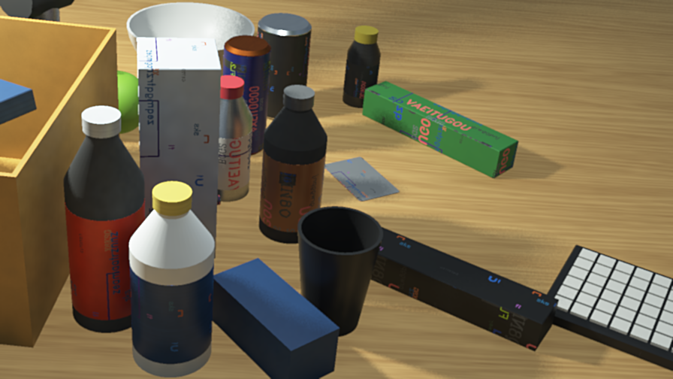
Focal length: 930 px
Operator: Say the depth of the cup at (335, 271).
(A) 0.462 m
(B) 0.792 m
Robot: (B) 0.792 m
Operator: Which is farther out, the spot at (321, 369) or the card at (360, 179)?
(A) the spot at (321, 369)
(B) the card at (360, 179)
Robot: (B) the card at (360, 179)
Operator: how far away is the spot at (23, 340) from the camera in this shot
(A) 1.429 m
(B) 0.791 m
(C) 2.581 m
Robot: (B) 0.791 m
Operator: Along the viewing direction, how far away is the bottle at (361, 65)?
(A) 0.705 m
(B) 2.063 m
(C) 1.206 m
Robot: (C) 1.206 m
